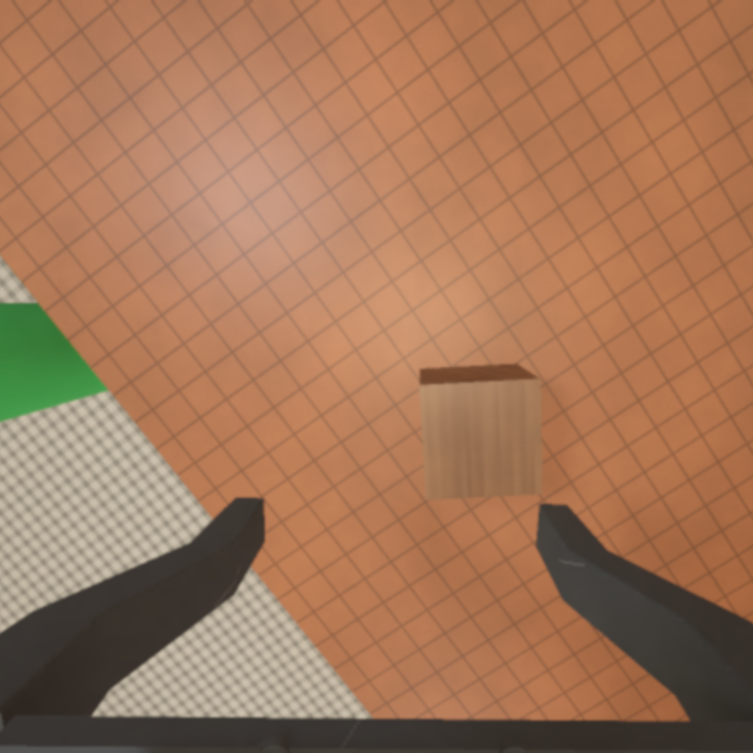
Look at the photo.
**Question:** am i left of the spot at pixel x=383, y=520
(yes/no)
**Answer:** No

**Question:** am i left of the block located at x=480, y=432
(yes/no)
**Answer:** Yes

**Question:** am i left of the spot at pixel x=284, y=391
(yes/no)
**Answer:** No

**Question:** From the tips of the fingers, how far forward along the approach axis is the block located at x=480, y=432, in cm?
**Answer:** About 6 cm

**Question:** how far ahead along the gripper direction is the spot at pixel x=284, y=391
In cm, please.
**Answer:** About 12 cm

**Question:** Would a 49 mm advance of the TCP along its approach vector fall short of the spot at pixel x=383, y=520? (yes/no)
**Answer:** Yes

